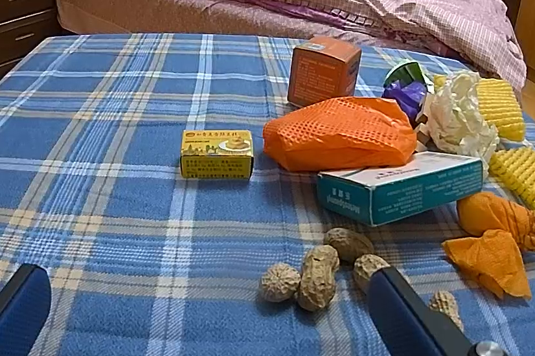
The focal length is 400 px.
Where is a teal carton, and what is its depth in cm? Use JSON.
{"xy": [383, 193], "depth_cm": 17.0}
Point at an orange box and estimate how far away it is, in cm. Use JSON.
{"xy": [326, 65], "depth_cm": 28.4}
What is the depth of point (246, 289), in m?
0.165
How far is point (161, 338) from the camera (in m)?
0.143
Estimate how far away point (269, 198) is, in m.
0.217
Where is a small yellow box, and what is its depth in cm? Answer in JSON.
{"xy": [207, 153], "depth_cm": 22.4}
